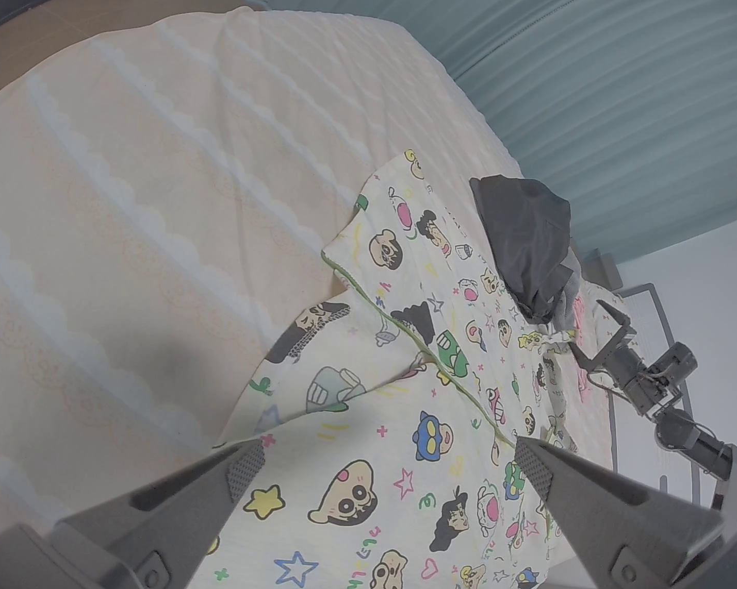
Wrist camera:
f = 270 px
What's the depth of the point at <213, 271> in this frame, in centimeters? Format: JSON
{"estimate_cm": 15.3}

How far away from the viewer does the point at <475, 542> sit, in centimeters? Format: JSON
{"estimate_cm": 19.5}

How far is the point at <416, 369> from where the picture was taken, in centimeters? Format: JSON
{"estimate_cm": 21.7}

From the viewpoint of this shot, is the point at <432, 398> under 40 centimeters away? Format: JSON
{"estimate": true}

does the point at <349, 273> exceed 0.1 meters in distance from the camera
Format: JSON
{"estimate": true}

